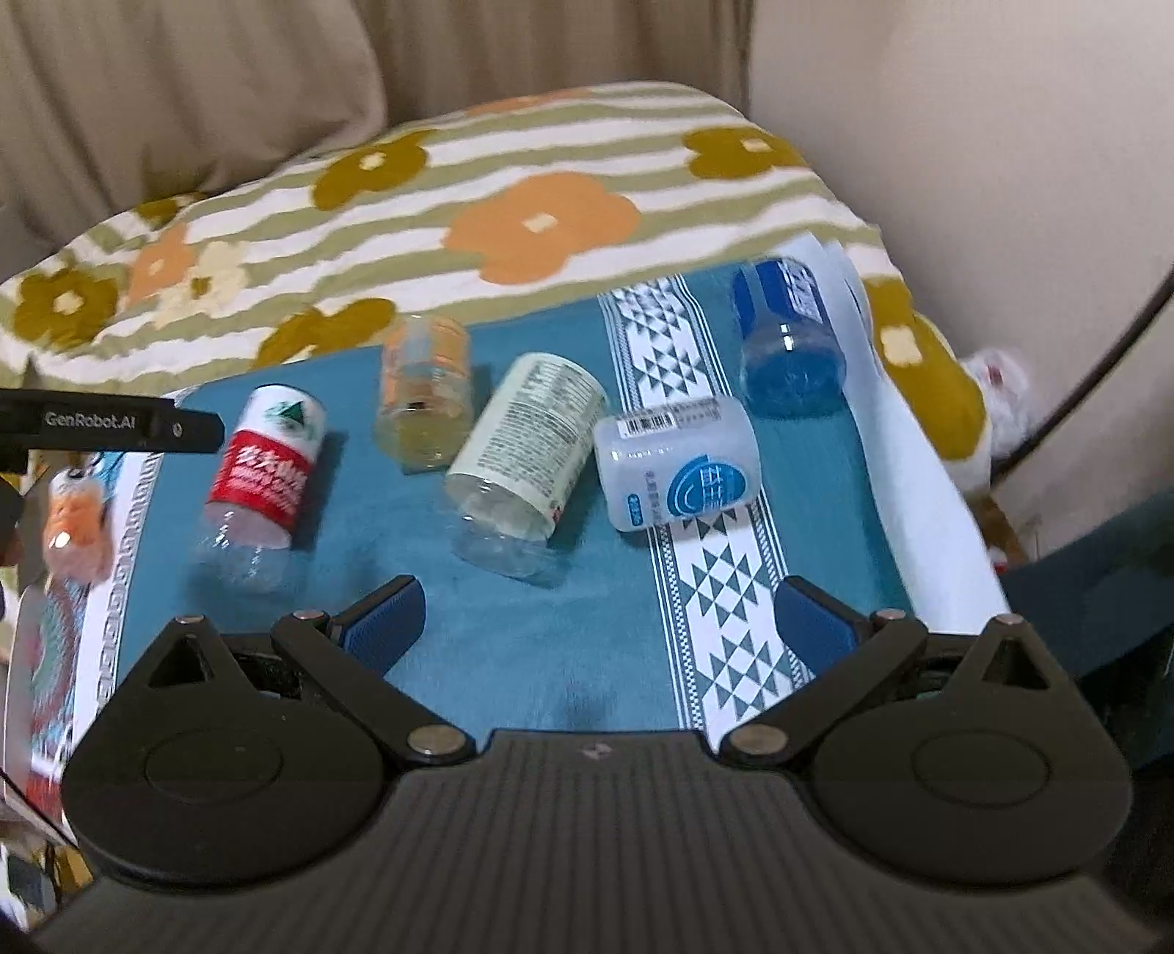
If crop_x is updated from the green cup at pixel (525, 448)'s center x to the red cup at pixel (265, 470)'s center x, does the crop move toward the right or left? -> Left
Using only one horizontal arrow key, which one, left or right, walks a crosshair from the white cup at pixel (676, 463) onto the red cup at pixel (265, 470)? -> Left
